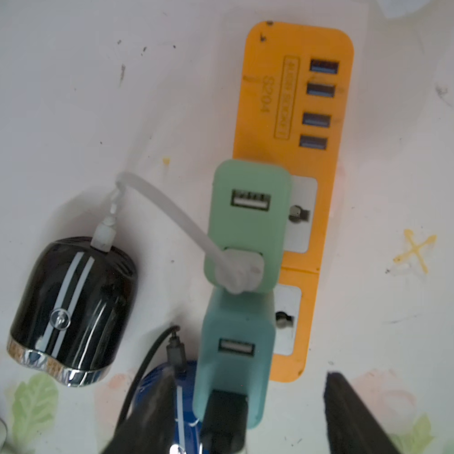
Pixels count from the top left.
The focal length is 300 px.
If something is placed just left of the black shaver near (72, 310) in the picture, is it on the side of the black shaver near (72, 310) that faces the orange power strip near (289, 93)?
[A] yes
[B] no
B
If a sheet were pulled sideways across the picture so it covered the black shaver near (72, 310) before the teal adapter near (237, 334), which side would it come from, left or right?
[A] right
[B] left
B
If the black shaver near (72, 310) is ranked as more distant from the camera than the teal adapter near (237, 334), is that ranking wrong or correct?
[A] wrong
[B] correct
B
